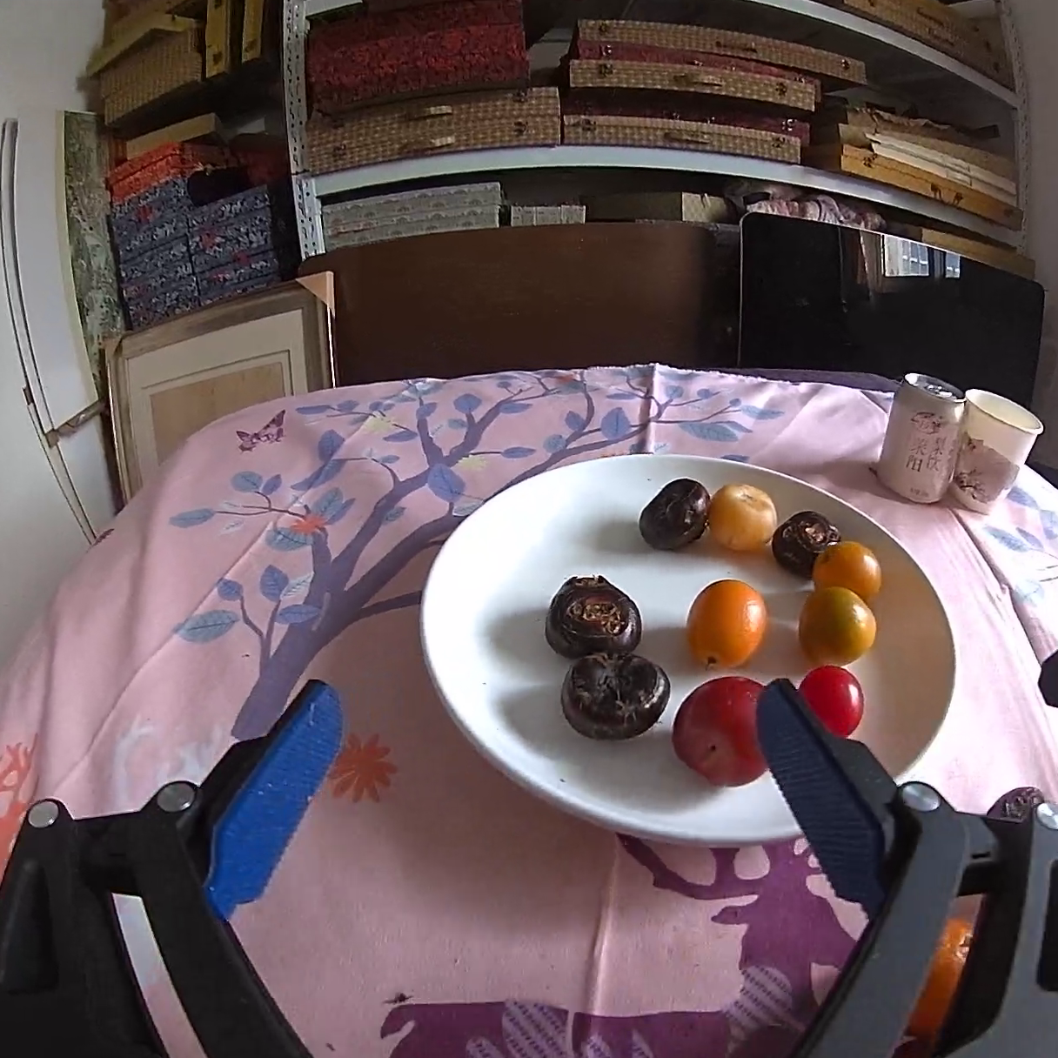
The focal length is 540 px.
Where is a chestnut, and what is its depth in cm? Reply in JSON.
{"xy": [610, 696], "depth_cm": 19.2}
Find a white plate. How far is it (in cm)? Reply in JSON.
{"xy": [566, 523], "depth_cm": 31.1}
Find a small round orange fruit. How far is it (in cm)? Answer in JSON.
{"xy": [726, 621], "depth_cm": 21.5}
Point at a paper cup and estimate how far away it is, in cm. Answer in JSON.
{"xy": [997, 429], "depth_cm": 28.5}
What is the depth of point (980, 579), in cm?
26.8
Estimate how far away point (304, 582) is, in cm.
29.8
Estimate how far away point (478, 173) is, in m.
0.948
